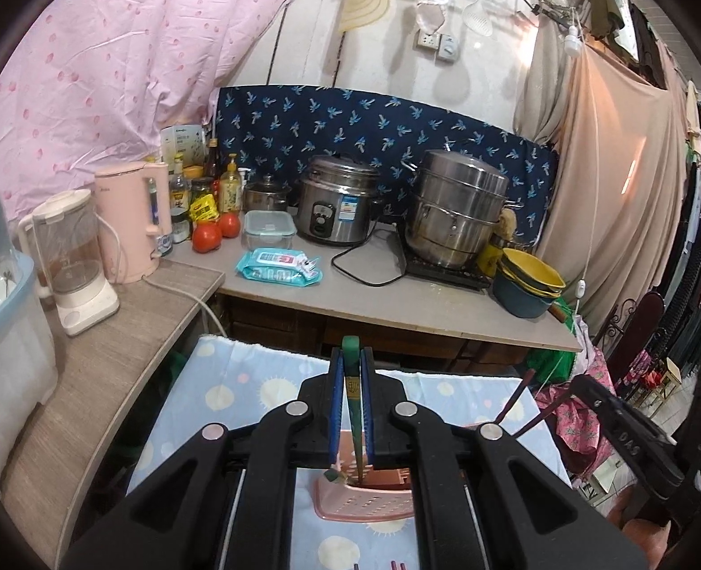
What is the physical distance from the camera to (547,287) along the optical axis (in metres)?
0.627

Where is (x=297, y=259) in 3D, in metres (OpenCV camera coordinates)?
(-0.129, -0.063, 0.662)

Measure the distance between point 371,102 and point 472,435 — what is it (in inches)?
41.66

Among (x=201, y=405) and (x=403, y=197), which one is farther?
(x=403, y=197)

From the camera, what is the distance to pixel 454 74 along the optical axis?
84.3 centimetres

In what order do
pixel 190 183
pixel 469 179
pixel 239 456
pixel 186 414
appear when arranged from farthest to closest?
pixel 190 183
pixel 469 179
pixel 186 414
pixel 239 456

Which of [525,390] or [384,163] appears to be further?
[384,163]

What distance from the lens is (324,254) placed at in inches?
31.53

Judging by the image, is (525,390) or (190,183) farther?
(190,183)

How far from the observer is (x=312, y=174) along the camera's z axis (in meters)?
0.771

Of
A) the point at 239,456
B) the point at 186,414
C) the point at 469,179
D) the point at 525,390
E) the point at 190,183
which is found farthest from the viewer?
the point at 190,183

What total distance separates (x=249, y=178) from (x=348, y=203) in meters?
0.556

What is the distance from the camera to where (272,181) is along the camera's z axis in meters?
0.958

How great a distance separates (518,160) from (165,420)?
131.8cm

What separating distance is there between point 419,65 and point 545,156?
0.650 meters

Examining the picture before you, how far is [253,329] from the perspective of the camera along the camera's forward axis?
30.40 inches

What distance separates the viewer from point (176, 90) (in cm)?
60.2

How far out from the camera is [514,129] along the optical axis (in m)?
0.931

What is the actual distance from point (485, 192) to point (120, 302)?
906 mm

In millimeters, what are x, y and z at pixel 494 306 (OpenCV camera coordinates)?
(429, 65, 741)

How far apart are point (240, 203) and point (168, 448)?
0.836 meters

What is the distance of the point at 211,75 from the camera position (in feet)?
2.237

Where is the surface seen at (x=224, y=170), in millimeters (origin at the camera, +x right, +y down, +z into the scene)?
(-458, -415, 863)
